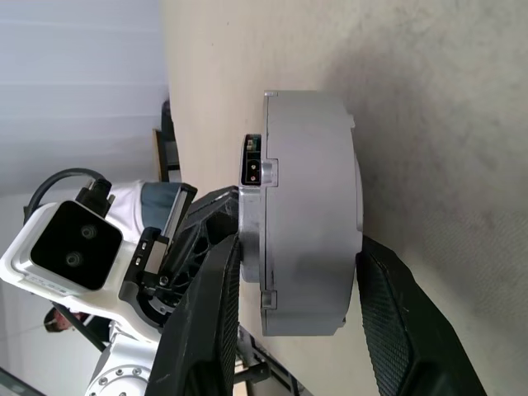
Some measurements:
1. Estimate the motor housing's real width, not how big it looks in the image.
Close to 0.033 meters.
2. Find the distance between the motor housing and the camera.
0.081 meters or so.
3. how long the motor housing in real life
Roughly 0.074 meters.
